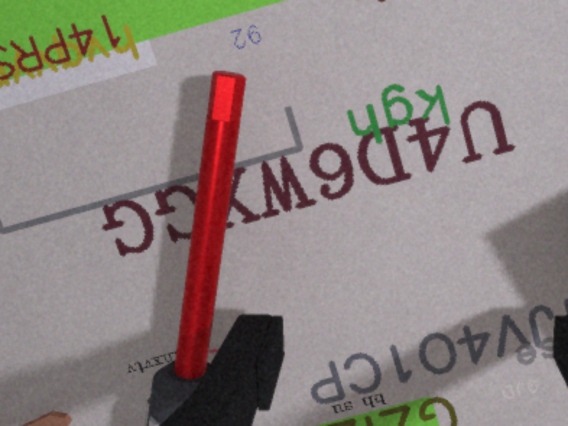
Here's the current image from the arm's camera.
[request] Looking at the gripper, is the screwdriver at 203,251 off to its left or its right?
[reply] left
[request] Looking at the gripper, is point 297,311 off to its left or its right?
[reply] left
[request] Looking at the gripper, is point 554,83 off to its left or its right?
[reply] right
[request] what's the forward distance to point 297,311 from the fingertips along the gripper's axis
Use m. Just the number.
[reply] 0.012
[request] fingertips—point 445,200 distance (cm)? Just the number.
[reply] 3.2
